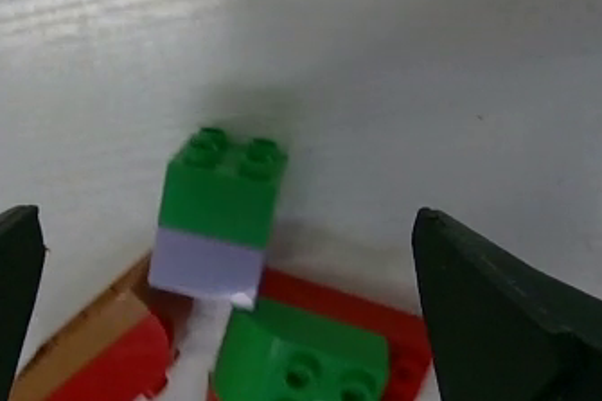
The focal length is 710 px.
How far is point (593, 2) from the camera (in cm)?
19.6
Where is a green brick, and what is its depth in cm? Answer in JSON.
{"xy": [299, 374], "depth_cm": 20.0}
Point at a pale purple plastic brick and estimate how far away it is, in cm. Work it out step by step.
Position in the image: (194, 267)
Opposite edges: (151, 256), (260, 280)
Span in pixels = sqrt((260 - 151)^2 + (280 - 256)^2) = 112 px
Real span ≈ 3.2 cm
Depth = focal length * real span / span in pixels = 710 * 3.2 / 112 = 20.3 cm
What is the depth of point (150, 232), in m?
0.24
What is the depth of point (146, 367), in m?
0.21
